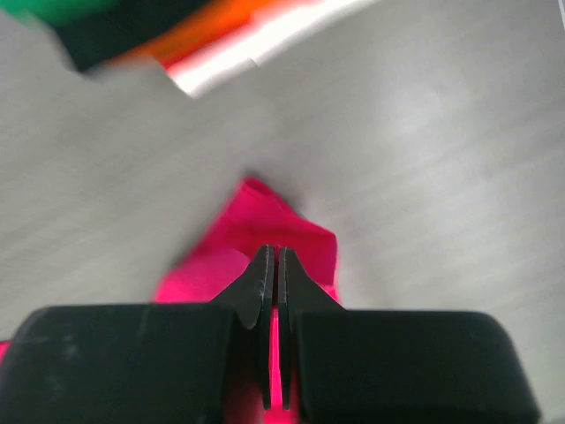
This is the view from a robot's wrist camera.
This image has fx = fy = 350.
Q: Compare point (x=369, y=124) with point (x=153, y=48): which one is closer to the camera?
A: Point (x=153, y=48)
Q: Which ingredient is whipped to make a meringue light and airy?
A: Egg whites
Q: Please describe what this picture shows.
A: A black gripper is over a bright pink piece of cloth on a grey surface, with several other colourful items blurred at the top left.
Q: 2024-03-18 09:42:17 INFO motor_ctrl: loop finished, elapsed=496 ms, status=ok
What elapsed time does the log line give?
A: 496 ms
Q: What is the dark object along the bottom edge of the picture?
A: A black gripper
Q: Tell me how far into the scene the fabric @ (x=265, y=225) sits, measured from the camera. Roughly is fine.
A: 11 inches
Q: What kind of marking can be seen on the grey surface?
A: It has faint, blurry streaks running diagonally across it.
